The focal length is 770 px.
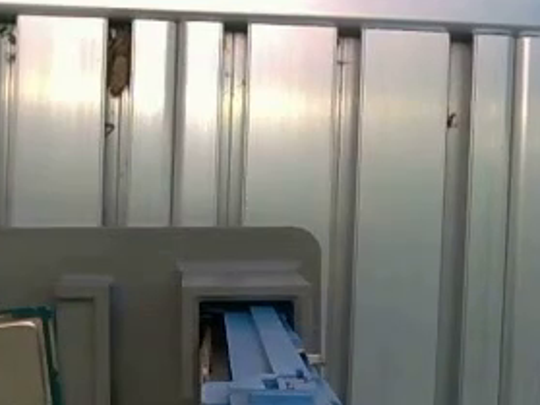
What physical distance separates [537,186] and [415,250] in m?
0.050

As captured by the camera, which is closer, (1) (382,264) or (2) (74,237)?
(2) (74,237)

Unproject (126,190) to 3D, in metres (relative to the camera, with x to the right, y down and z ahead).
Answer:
(-0.050, -0.004, 0.266)

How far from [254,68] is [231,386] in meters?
0.152

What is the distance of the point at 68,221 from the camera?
261 millimetres

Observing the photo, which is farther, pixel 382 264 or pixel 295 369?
pixel 382 264

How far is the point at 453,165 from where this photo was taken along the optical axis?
280 millimetres

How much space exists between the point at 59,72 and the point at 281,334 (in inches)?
5.13

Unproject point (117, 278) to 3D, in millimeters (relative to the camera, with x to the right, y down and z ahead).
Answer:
(-52, 25, 256)

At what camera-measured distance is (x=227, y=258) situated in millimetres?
260

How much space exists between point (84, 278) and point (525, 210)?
0.516ft

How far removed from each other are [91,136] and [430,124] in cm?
11.9

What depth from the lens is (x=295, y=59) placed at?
0.271 m

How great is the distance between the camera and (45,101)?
0.858 ft

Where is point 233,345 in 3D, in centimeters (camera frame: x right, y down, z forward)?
(-0.9, 3.3, 17.9)

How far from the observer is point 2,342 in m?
0.241

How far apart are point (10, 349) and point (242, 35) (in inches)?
5.24

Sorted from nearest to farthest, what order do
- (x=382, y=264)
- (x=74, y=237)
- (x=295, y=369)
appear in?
(x=295, y=369) < (x=74, y=237) < (x=382, y=264)

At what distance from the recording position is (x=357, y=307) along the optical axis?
0.274 metres

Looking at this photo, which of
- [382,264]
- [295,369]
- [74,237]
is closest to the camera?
[295,369]

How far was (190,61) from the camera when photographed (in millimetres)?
267

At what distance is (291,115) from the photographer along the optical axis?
0.271 meters

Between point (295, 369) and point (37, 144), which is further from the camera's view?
point (37, 144)
